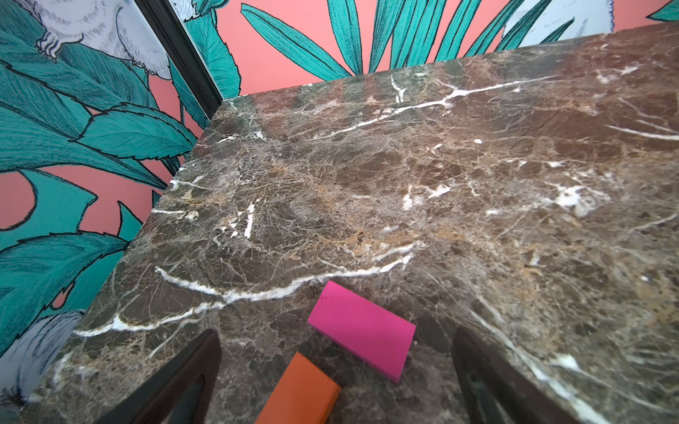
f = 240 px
- the magenta block at pixel 376,334 span (mm): 59
- measured depth of the orange block at pixel 300,402 (mm): 125
